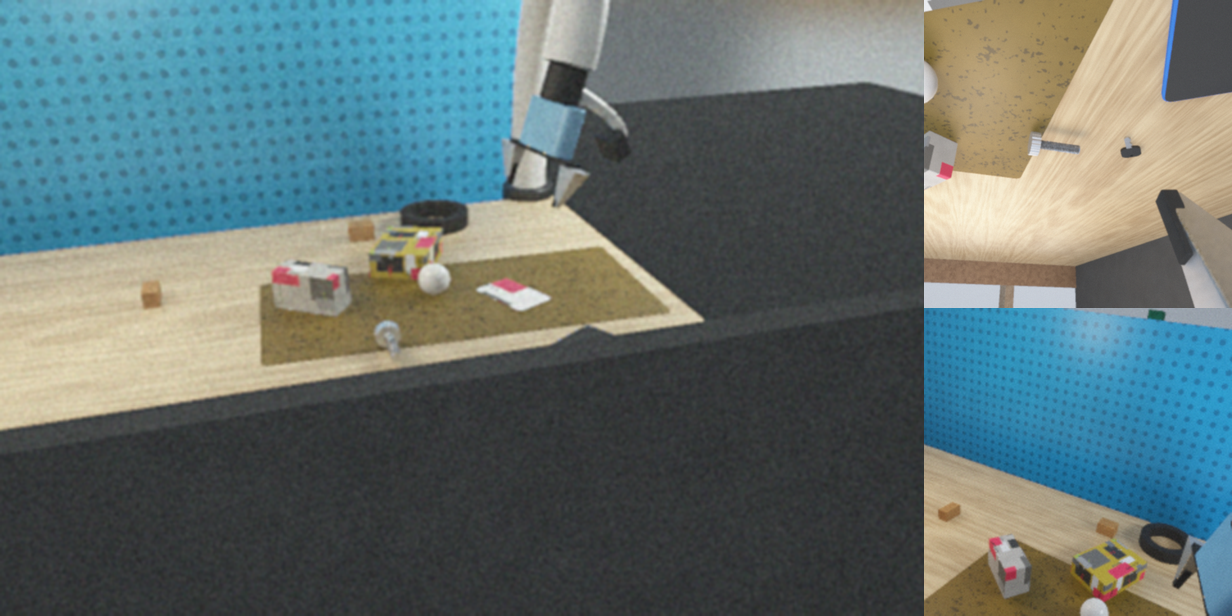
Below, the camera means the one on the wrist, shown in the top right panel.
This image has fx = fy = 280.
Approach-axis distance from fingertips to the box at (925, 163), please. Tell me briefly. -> Something like 6 inches.
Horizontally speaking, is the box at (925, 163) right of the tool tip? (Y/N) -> N
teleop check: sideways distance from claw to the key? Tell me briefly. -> I'd say 5 inches to the right.
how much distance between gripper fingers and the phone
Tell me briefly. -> 8 inches.
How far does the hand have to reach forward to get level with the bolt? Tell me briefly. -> Approximately 7 inches.
